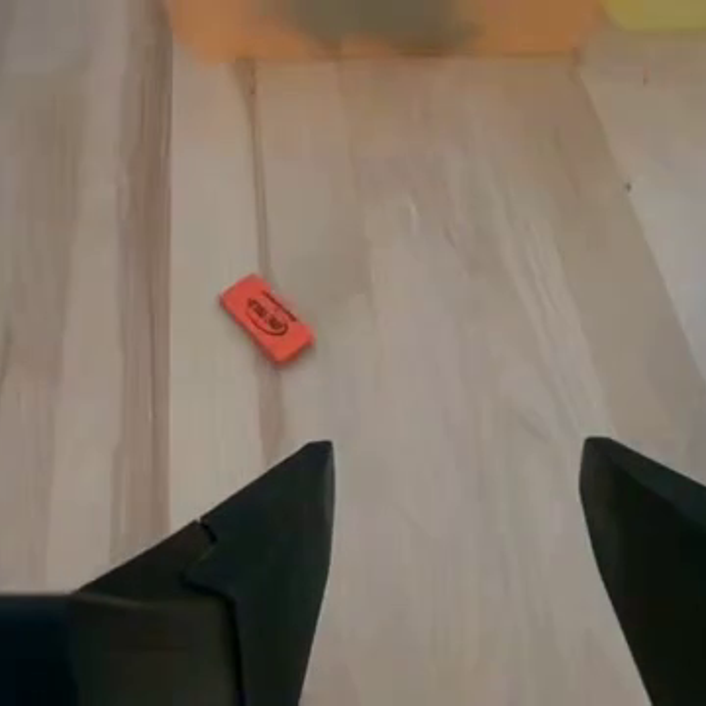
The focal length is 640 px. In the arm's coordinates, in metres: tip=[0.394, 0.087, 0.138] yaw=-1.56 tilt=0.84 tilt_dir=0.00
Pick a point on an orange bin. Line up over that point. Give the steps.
Orange bin: pixel (228, 28)
Going straight down, the gripper lands at: (419, 586)
Offset right in the image: about -0.101 m
Offset up in the image: about 0.287 m
Image right, in the arm's axes = (cos(yaw), sin(yaw)) = (cos(-1.56), sin(-1.56)) = (0.011, -1.000)
Image up, in the arm's axes = (-sin(yaw), cos(yaw)) = (1.000, 0.011)
Move = offset right * image right + offset up * image up = -0.101 * (0.011, -1.000) + 0.287 * (1.000, 0.011) = (0.286, 0.104) m
Target = tip + move = (0.394, 0.087) + (0.286, 0.104) = (0.680, 0.191) m
Distance to move = sqrt(0.286^2 + 0.104^2) = 0.304 m
Lined up to begin with (within 0.02 m)? 0.304 >= 0.02, so no
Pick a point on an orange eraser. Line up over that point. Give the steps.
Orange eraser: pixel (259, 310)
Going straight down, the gripper lands at: (419, 586)
Offset right in the image: about -0.070 m
Offset up in the image: about 0.116 m
Image right, in the arm's axes = (cos(yaw), sin(yaw)) = (cos(-1.56), sin(-1.56)) = (0.011, -1.000)
Image up, in the arm's axes = (-sin(yaw), cos(yaw)) = (1.000, 0.011)
Move = offset right * image right + offset up * image up = -0.070 * (0.011, -1.000) + 0.116 * (1.000, 0.011) = (0.115, 0.071) m
Target = tip + move = (0.394, 0.087) + (0.115, 0.071) = (0.509, 0.158) m
Distance to move = sqrt(0.115^2 + 0.071^2) = 0.135 m
Lined up to begin with (within 0.02 m)? 0.135 >= 0.02, so no
